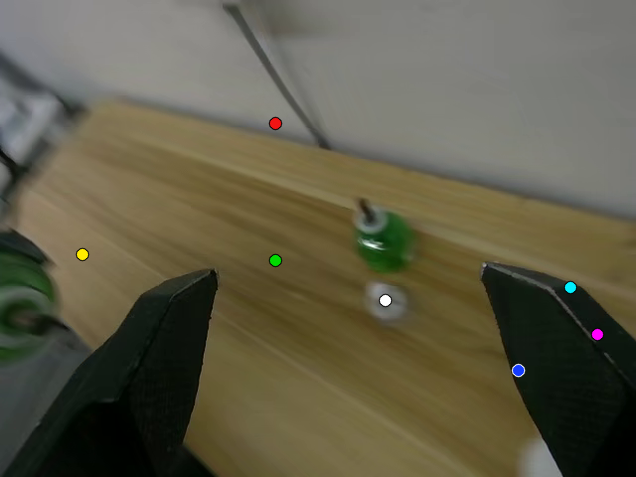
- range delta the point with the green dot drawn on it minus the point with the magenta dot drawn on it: 11.4 inches
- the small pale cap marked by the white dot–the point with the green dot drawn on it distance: 4.4 inches
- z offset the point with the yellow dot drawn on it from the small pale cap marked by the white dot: 7.5 inches
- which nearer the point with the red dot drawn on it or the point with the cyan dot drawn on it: the point with the cyan dot drawn on it
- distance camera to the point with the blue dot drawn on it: 3.3 inches
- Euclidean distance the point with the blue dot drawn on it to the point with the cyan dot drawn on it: 0.9 inches
